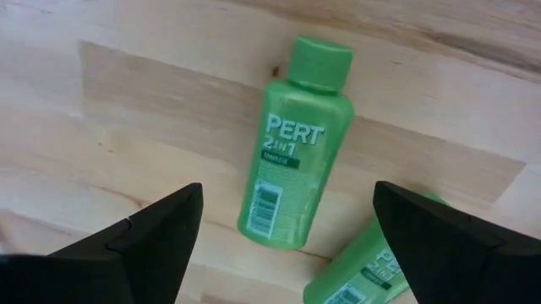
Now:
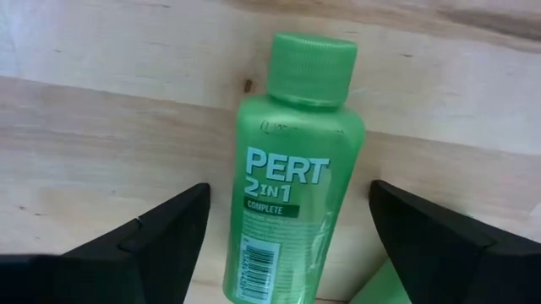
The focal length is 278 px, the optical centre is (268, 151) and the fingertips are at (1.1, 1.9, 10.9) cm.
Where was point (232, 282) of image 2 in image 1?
[243, 216]
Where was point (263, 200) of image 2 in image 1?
[275, 152]
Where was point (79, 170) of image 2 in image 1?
[146, 121]
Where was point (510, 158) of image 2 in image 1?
[475, 153]
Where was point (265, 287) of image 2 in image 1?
[269, 221]
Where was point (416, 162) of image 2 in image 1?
[396, 146]
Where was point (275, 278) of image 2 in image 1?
[277, 215]
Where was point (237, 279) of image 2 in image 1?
[249, 214]
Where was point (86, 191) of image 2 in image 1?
[148, 138]
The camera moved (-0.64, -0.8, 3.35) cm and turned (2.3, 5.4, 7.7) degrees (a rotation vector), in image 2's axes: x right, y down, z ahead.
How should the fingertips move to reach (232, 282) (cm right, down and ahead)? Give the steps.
Same point in image 1: (243, 216)
Lens distortion: small
Corrected for the turn = (243, 216) rotated by (-2.3, -5.4, -7.7) degrees = (226, 233)
Shift in y = 233 - 282 = -49 px
Pixels from centre = 233 - 151 = 82 px
Depth = (focal length * move down - pixels from centre * move ahead) / shift = (278 * (-0.8) - 82 * 3.35) / (-49) = (-222.4 - 274.7) / (-49) = -497.1 / (-49) = 10.1 cm
Right of the camera = (x - centre x) * depth / focal length = (232 - 268) * 10.1 / 278 = -1.3 cm
Down from the camera = (y - centre y) * depth / focal length = (282 - 151) * 10.1 / 278 = 4.8 cm
From the fingertips = (right, down, depth) - fingertips = (-1.3, 4.8, 10.1) - (1.1, 1.9, 10.9) = (-2.4, 2.9, -0.8) cm
Would closing now pinch that exact spot? no
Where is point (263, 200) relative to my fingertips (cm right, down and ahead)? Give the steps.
Same point in image 1: (275, 152)
Lens distortion: small
Corrected for the turn = (275, 152) rotated by (-2.3, -5.4, -7.7) degrees = (250, 164)
Shift in y = 164 - 200 = -36 px
Pixels from centre = 164 - 151 = 13 px
Depth = (focal length * move down - pixels from centre * move ahead) / shift = (278 * (-0.8) - 13 * 3.35) / (-36) = (-222.4 - 43.55) / (-36) = -265.95 / (-36) = 7.4 cm
Right of the camera = (x - centre x) * depth / focal length = (263 - 268) * 7.4 / 278 = -0.1 cm
Down from the camera = (y - centre y) * depth / focal length = (200 - 151) * 7.4 / 278 = 1.3 cm
From the fingertips = (right, down, depth) - fingertips = (-0.1, 1.3, 7.4) - (1.1, 1.9, 10.9) = (-1.2, -0.6, -3.5) cm
Would closing now pinch that exact spot? maybe
